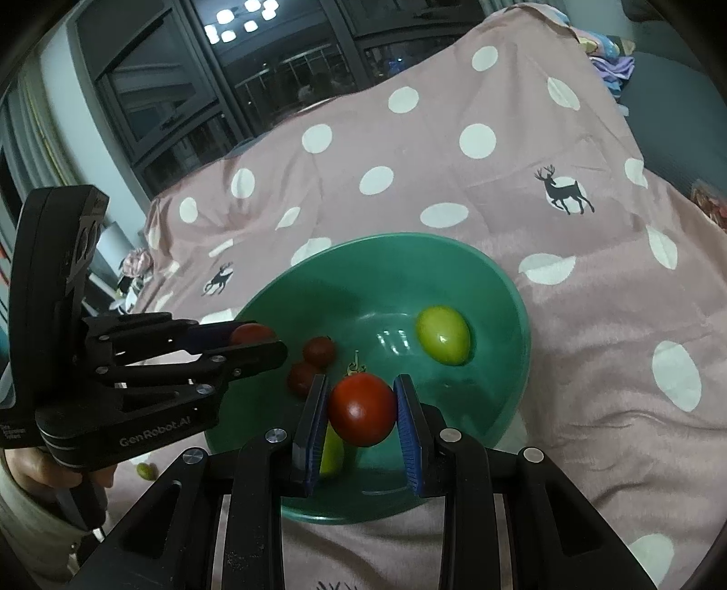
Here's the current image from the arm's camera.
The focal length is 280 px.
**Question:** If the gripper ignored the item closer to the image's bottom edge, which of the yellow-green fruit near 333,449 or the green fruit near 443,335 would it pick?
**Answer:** The green fruit

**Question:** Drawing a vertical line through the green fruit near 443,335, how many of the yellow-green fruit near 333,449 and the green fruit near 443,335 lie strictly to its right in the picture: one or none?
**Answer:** None

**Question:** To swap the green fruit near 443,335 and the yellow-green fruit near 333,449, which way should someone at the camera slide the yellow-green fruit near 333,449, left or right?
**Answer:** Right

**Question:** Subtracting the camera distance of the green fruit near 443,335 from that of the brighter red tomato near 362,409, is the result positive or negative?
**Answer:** Negative

